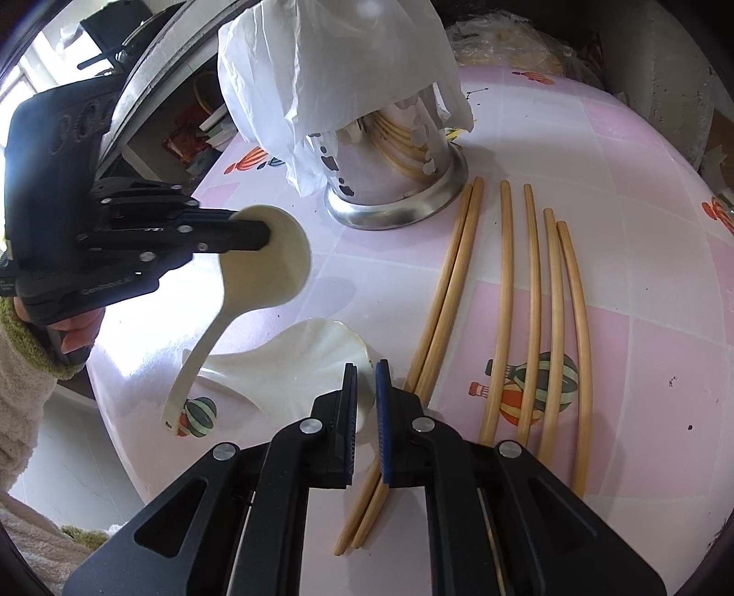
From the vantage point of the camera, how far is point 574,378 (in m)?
0.11

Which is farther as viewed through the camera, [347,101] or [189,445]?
[189,445]

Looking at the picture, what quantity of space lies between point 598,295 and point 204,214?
224 millimetres

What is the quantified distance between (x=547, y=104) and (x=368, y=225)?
0.26 meters

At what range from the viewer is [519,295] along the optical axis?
13.5cm

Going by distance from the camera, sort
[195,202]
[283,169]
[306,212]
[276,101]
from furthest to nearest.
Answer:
[283,169], [306,212], [195,202], [276,101]

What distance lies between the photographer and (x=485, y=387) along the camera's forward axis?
122 millimetres

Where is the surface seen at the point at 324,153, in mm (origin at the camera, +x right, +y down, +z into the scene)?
(-24, -90, 151)

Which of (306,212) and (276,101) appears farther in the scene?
(306,212)

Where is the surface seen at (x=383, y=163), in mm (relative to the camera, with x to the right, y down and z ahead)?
(12, -84, 156)

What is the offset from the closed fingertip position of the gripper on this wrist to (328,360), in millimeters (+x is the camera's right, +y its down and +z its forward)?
(-19, -7, 14)

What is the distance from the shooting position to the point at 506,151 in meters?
0.19

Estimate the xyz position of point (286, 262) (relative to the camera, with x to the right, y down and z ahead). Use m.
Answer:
(-0.044, -0.023, 0.156)

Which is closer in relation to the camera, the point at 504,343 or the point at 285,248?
the point at 504,343

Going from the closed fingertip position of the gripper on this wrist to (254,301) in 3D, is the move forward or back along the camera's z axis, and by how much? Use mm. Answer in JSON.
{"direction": "forward", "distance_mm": 29}

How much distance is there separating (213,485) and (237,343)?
0.493ft

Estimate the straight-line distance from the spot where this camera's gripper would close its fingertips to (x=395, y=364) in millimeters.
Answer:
22

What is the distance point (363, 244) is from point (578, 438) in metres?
0.17

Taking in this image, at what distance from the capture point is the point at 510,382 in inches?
4.66

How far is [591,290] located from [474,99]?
0.25 m

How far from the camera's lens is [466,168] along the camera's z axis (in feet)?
0.62

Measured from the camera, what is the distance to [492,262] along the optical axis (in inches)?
5.92

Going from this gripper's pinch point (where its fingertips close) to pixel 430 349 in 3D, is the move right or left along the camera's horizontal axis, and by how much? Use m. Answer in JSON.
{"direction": "right", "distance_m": 0.033}

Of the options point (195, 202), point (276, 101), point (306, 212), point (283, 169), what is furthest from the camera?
point (283, 169)

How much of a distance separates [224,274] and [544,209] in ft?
0.67

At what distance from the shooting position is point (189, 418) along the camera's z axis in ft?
0.55

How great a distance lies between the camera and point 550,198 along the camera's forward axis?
15.3cm
